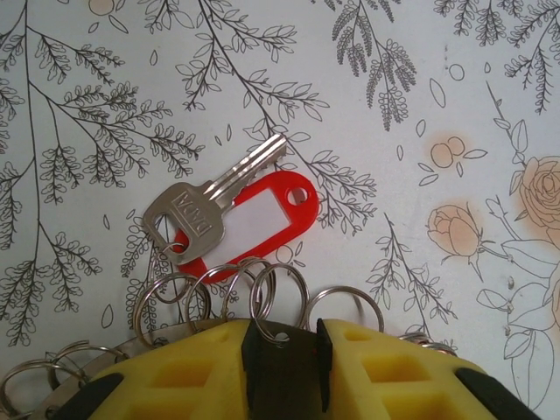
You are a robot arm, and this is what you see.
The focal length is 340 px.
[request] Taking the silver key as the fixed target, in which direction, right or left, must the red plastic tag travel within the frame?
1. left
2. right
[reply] 1.
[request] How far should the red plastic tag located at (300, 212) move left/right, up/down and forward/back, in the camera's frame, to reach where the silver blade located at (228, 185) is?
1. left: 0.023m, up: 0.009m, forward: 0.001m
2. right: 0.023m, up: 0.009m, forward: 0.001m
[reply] 1.
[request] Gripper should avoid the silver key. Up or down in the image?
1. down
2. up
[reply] 1.
